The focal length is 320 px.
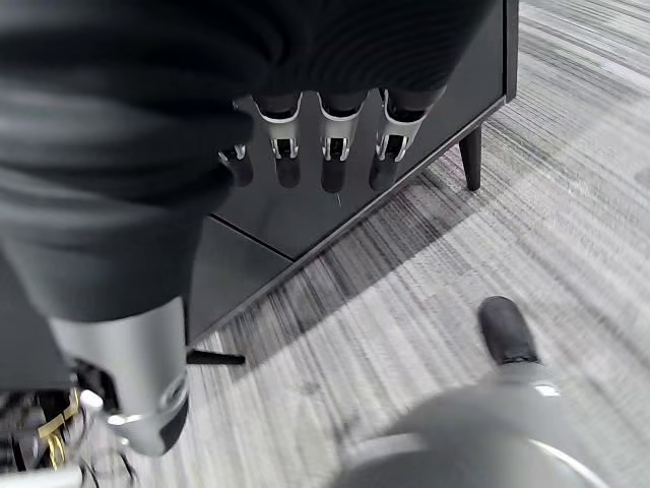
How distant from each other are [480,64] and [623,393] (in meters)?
0.50

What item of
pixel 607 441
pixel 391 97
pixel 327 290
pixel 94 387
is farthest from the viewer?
pixel 327 290

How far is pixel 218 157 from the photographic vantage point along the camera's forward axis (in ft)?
0.21

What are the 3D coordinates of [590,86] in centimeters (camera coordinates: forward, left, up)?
(65.6, -57.7, 35.1)

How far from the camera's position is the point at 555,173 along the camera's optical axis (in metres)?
0.62

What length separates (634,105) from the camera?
60.2 cm

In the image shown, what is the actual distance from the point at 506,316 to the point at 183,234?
0.60 meters

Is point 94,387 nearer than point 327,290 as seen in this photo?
Yes

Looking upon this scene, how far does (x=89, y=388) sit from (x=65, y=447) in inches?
47.90

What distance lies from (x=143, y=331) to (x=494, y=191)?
0.74m

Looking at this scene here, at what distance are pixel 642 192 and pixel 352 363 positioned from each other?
1.946ft

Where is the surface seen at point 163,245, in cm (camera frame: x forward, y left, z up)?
(6.1, 2.8, 0.2)

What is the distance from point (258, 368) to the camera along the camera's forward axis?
2.489 feet

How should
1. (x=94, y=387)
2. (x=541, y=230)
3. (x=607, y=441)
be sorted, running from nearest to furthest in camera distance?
(x=94, y=387) < (x=607, y=441) < (x=541, y=230)

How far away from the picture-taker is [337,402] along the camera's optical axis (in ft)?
2.10

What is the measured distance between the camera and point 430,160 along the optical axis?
1.544 ft

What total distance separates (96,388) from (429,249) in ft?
2.23

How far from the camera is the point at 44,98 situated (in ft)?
0.14

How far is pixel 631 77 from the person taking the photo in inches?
24.55

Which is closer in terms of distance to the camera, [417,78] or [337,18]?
[337,18]

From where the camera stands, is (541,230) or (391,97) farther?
(541,230)

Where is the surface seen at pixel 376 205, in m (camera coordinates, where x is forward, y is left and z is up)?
(0.490, -0.101, 0.080)

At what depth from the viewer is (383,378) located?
24.30 inches
